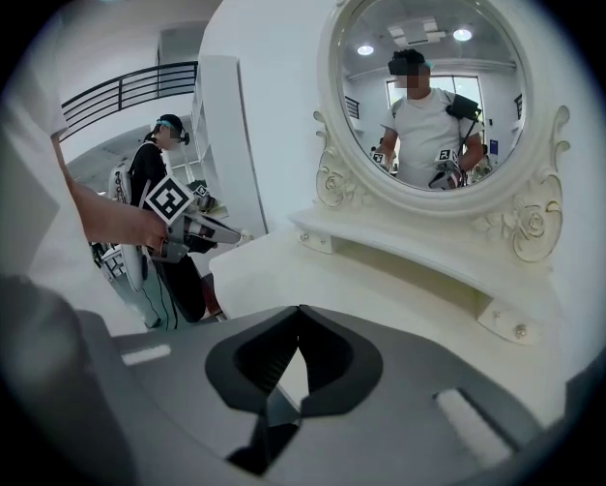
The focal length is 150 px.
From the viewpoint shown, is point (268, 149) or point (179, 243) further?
point (268, 149)

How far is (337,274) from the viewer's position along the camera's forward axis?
1.196ft

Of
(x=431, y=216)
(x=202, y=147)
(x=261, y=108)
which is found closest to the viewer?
(x=431, y=216)

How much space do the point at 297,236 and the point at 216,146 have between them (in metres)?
0.809

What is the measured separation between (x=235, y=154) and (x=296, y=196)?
558 mm

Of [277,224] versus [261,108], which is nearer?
[261,108]

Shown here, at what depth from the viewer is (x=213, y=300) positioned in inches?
29.61

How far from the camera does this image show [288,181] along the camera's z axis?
2.301ft

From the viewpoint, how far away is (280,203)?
84.6 cm

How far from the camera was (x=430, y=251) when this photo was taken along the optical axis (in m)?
0.247

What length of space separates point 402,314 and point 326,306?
15.5 cm

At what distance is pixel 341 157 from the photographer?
0.377 meters

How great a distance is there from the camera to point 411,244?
27.6 centimetres

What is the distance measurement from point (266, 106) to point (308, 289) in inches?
34.18

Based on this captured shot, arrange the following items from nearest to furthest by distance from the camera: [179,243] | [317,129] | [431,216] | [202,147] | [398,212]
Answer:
[179,243], [431,216], [398,212], [317,129], [202,147]

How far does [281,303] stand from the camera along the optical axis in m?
0.309

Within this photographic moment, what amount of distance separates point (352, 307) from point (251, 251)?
1.261 ft

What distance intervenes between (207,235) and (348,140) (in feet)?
1.368

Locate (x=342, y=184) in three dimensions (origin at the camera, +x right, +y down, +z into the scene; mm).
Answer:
(122, -178, 420)

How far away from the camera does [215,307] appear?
2.346 ft

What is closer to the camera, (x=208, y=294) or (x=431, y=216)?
(x=431, y=216)

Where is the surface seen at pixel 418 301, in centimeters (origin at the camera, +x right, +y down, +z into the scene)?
(24.5, 12.5, 25.2)

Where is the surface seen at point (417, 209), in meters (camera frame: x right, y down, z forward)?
(0.264, -0.075, 0.284)
